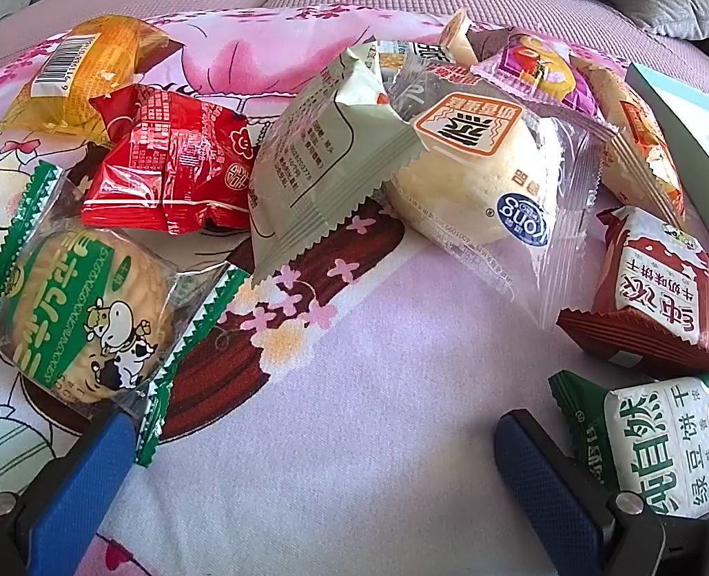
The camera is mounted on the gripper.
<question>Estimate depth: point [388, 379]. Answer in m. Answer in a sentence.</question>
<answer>The distance between the lens and point [388, 379] is 0.115 m.</answer>
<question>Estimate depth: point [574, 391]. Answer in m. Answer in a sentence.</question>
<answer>The distance between the lens and point [574, 391] is 0.103 m.</answer>
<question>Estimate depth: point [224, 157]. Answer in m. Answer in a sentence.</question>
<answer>The distance between the lens and point [224, 157] is 0.133 m.</answer>
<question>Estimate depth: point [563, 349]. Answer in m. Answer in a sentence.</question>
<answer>The distance between the lens and point [563, 349] is 0.123 m.</answer>
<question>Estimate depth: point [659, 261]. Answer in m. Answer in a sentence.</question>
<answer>The distance between the lens and point [659, 261] is 0.116 m.</answer>
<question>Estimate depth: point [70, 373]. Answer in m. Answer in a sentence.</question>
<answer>The distance between the lens and point [70, 373] is 0.091 m.</answer>
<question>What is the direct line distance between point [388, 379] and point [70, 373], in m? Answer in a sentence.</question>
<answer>The straight-line distance between point [388, 379] and point [70, 373] is 0.087 m.</answer>
